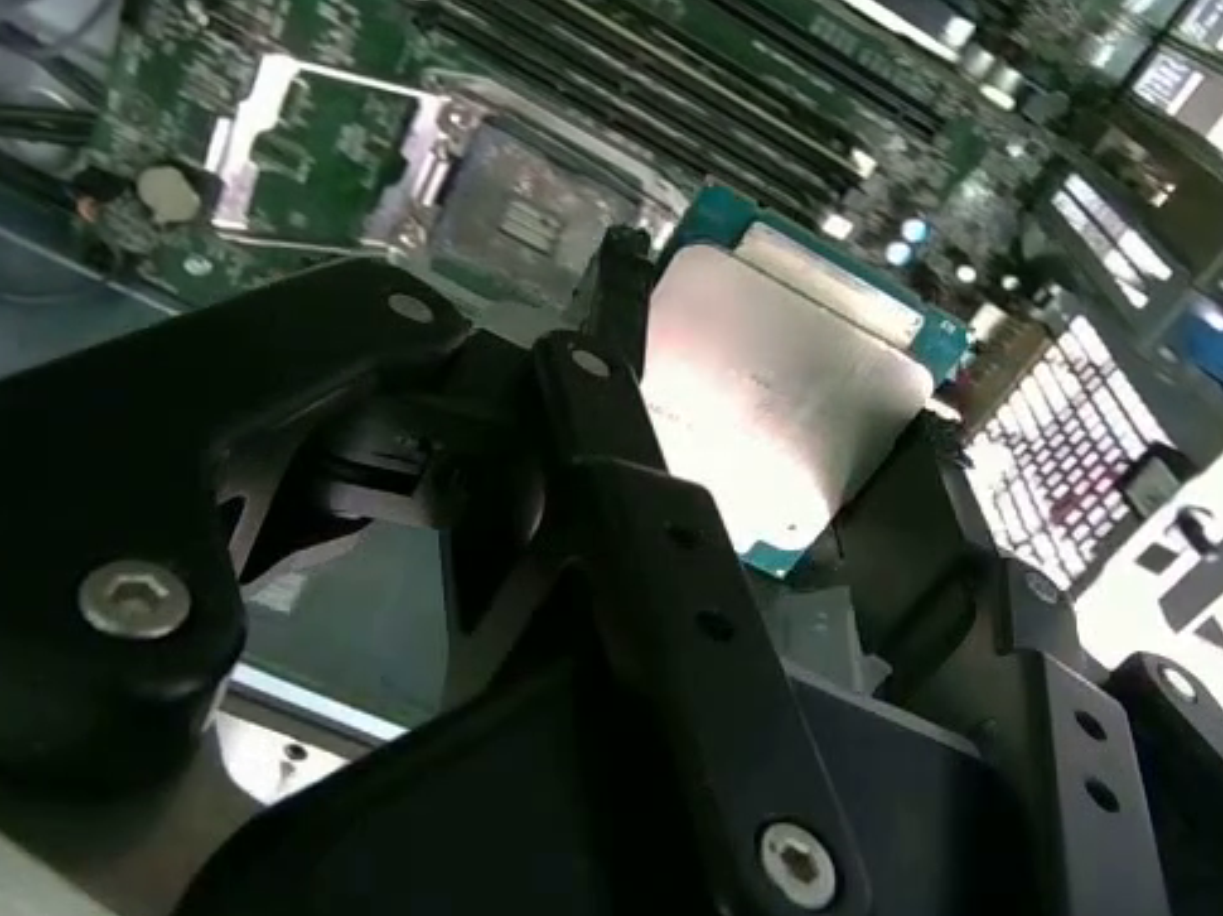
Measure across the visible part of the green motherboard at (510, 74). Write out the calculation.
Actual span ≈ 32.6 cm
Edges: (112, 74), (1125, 74)
Apparent span = 1125 - 112 = 1013 px
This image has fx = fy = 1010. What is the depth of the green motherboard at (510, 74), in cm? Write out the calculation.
Depth = focal length · actual span / apparent span = 1010 · 32.6 / 1013 = 32.5 cm
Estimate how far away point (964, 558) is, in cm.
12.6
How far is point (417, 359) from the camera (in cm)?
10.0
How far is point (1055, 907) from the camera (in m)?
0.070
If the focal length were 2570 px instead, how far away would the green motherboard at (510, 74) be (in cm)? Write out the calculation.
Depth = focal length · actual span / apparent span = 2570 · 32.6 / 1013 = 82.7 cm
